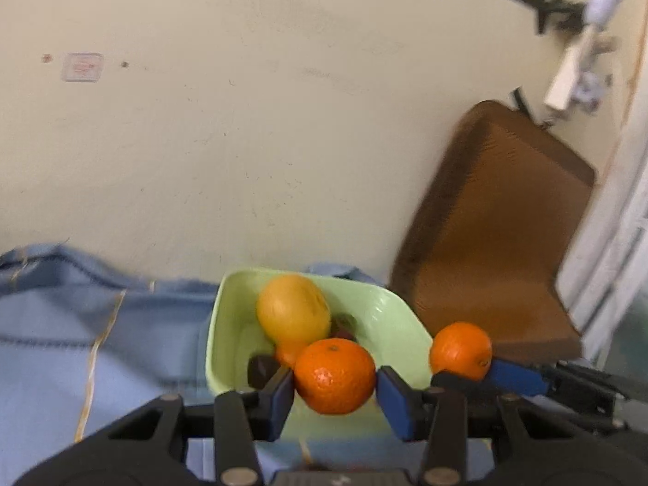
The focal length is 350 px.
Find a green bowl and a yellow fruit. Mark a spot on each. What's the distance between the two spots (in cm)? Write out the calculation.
Green bowl: at (401, 328), depth ≈ 31.6 cm
Yellow fruit: at (293, 308), depth ≈ 27.6 cm
Difference across the image ≈ 9.7 cm
Depth difference = 31.6 − 27.6 = 4.0 cm
Total distance = √(difference across the image² + depth difference²) = √(9.7² + 4.0²) = 10.5 cm
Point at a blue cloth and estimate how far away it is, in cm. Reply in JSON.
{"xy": [56, 347], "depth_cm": 20.1}
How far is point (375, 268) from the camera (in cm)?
40.1
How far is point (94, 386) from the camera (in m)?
0.19
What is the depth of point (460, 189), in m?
0.35
